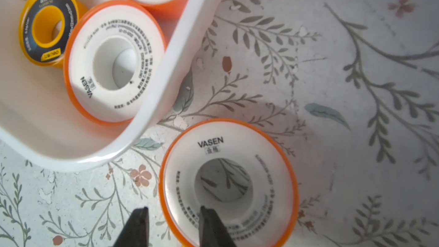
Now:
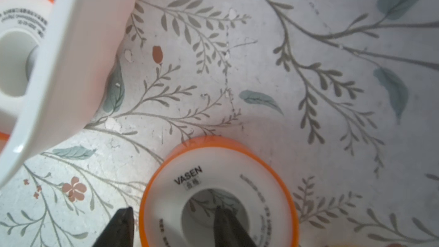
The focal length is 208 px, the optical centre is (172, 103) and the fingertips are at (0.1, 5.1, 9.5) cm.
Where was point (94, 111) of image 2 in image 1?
[167, 110]
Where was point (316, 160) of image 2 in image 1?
[384, 179]
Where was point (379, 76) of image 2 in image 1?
out of view
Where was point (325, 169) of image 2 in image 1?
[395, 190]
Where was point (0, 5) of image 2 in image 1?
[106, 16]
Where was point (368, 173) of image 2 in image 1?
out of view
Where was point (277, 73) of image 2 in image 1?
[346, 90]
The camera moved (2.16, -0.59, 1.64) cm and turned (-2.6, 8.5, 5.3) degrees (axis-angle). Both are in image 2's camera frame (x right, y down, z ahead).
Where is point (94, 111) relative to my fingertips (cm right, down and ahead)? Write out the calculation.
In image 1: (167, 110)
Lens distortion: small
Corrected for the turn = (167, 110) rotated by (2.6, -8.5, -5.3) degrees = (136, 102)
Parallax in x = 136 − 94 = 42 px
Pixels from centre = 136 − 172 = -36 px
Depth = (focal length × move right − pixels from centre × move ahead) / parallax = (208 × 2.16 − (-36) × 1.64) / 42 = (449.28 − (-59.04)) / 42 = 508.32 / 42 = 12.1 cm
Right of the camera = (x − centre x) × depth / focal length = (94 − 172) × 12.1 / 208 = -4.5 cm
Down from the camera = (y − centre y) × depth / focal length = (111 − 103) × 12.1 / 208 = 0.5 cm
From the fingertips = (right, down, depth) − fingertips = (-4.5, 0.5, 12.1) − (0.1, 5.1, 9.5) = (-4.6, -4.6, 2.6) cm
If I closed now, would that point be between the fingertips? no
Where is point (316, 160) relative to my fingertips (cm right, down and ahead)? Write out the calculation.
In image 1: (384, 179)
Lens distortion: small
Corrected for the turn = (384, 179) rotated by (2.6, -8.5, -5.3) degrees = (332, 144)
Parallax in x = 332 − 316 = 16 px
Pixels from centre = 332 − 172 = 160 px
Depth = (focal length × move right − pixels from centre × move ahead) / parallax = (208 × 2.16 − 160 × 1.64) / 16 = (449.28 − 262.4) / 16 = 186.88 / 16 = 11.7 cm
Right of the camera ≈ 8.1 cm
Down from the camera ≈ 3.0 cm
From the fingertips = (right, down, depth) − fingertips = (8.1, 3.0, 11.7) − (0.1, 5.1, 9.5) = (8.0, -2.1, 2.2) cm
If I closed now, would that point be between the fingertips? no
